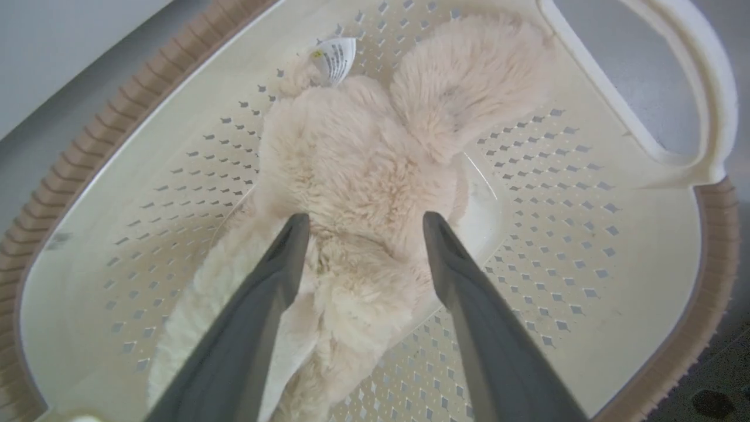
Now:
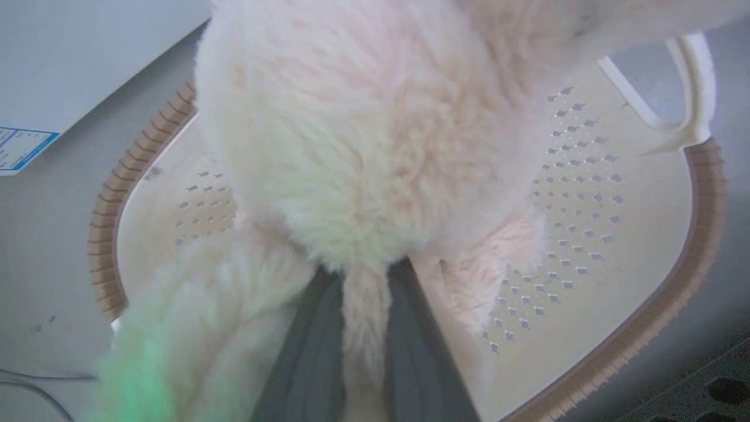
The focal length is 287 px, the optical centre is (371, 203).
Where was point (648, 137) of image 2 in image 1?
[651, 169]
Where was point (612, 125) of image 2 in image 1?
[608, 153]
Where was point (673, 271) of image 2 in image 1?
[681, 323]
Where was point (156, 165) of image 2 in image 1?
[60, 231]
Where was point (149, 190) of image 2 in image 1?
[58, 257]
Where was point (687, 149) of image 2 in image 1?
[697, 188]
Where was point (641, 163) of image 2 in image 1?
[642, 196]
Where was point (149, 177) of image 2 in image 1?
[54, 246]
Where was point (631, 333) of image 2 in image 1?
[637, 397]
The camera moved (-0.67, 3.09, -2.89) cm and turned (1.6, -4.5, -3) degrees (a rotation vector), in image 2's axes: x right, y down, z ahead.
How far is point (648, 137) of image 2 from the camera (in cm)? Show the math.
Same point in image 1: (651, 169)
Lens distortion: too large to triangulate
Depth: about 15.0 cm
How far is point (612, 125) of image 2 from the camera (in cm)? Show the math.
Same point in image 1: (608, 153)
Lens distortion: too large to triangulate
Depth: about 16.7 cm
